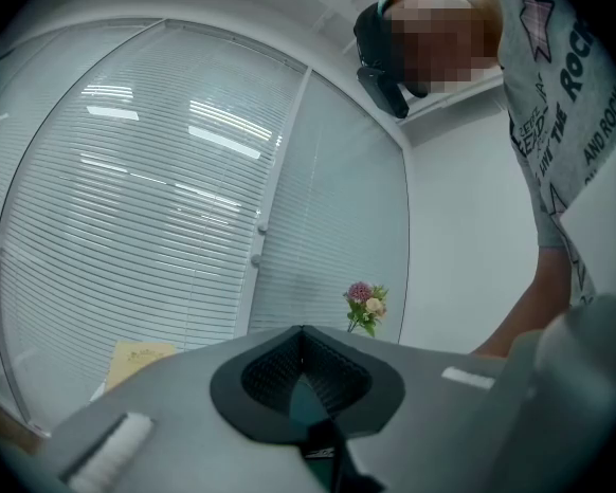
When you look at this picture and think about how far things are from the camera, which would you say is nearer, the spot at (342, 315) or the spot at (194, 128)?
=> It's the spot at (194, 128).
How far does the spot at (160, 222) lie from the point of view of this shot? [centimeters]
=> The depth is 36.8cm.
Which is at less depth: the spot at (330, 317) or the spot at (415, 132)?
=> Closer: the spot at (330, 317)
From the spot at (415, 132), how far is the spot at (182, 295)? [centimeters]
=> 260.3cm or so.
